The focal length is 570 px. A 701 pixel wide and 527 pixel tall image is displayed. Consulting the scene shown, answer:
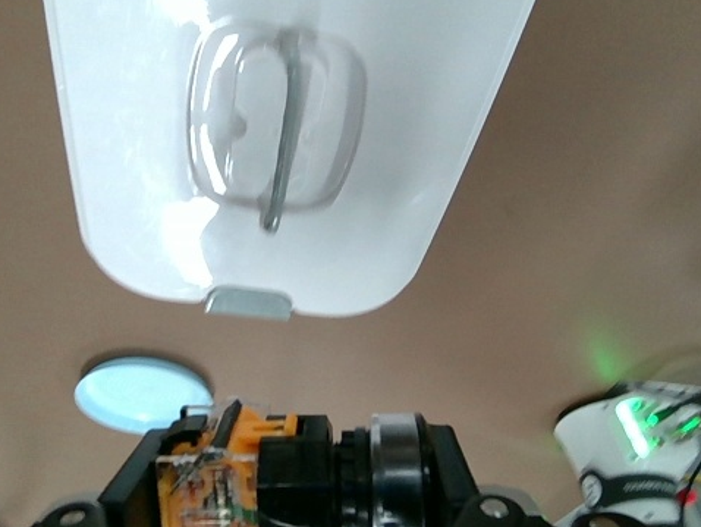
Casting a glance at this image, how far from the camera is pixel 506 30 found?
288 mm

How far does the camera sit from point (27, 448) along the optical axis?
0.92m

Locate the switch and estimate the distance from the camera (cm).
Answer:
(216, 502), 13.2 cm

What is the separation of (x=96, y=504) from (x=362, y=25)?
0.24 metres

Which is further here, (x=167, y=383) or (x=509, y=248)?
(x=167, y=383)

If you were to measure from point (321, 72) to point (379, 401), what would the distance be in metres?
0.64

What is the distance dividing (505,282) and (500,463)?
1.663 feet

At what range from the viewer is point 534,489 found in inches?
44.92

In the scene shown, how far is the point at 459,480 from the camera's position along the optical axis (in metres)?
0.13

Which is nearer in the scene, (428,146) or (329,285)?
(428,146)

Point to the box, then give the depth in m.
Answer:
[304, 63], 0.293 m

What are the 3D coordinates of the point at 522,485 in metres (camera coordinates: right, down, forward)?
(0.333, 0.429, 1.119)

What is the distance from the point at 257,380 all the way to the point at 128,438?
27.3 centimetres

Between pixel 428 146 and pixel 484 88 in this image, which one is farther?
pixel 428 146

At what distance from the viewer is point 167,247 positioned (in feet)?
1.26

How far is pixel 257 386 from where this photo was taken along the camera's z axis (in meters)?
0.81

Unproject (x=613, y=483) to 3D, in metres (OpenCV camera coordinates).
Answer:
(0.366, 0.306, 0.805)

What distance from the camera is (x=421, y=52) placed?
0.29m

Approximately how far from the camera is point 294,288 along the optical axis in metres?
0.42
